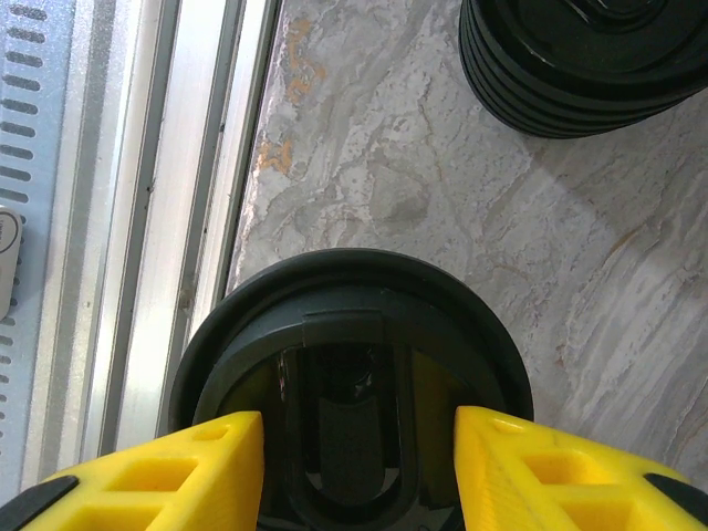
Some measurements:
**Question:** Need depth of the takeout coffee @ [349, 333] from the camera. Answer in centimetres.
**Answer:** roughly 8.6cm

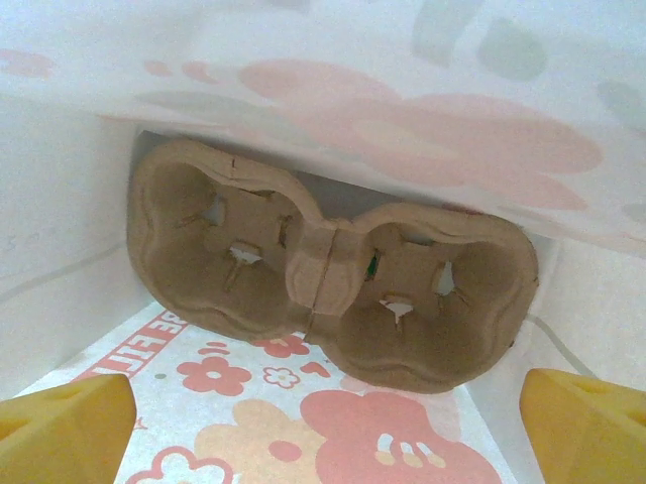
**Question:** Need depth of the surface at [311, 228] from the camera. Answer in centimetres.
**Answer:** roughly 18.9cm

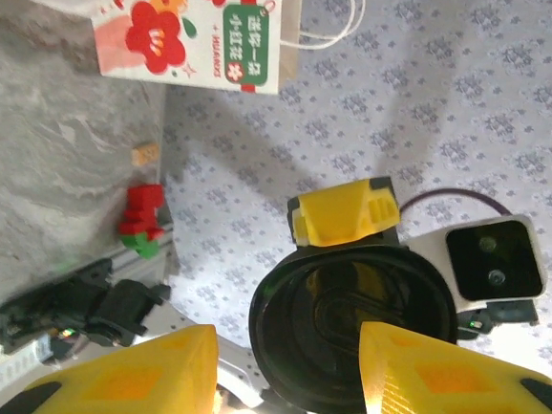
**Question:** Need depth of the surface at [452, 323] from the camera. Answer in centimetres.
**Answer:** roughly 15.7cm

